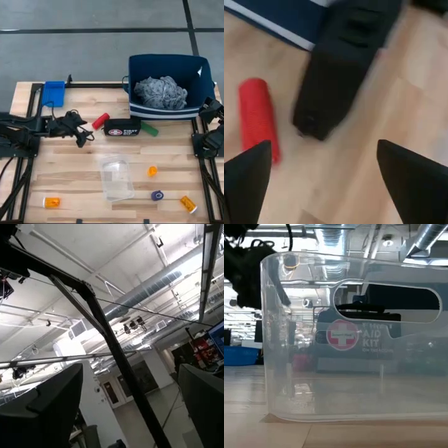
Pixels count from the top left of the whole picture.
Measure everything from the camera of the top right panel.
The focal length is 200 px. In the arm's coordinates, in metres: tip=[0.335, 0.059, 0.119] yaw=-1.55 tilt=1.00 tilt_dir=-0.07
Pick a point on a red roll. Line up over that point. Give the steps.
Red roll: at (257, 118)
Going straight down, the gripper lands at: (301, 205)
Error right in the image ≈ -0.055 m
Error up in the image ≈ 0.080 m
Image right, in the arm's axes = (cos(yaw), sin(yaw)) = (cos(-1.55), sin(-1.55)) = (0.021, -1.000)
Image up, in the arm's axes = (-sin(yaw), cos(yaw)) = (1.000, 0.021)
Move = error right × image right + error up × image up = -0.055 × (0.021, -1.000) + 0.080 × (1.000, 0.021) = (0.079, 0.057) m
New position = tip + move = (0.335, 0.059) + (0.079, 0.057) = (0.414, 0.116) m
Length of the move = √(0.079² + 0.057²) = 0.097 m
Lined up before moving (within 0.02 m)? 0.097 ≥ 0.02, so no
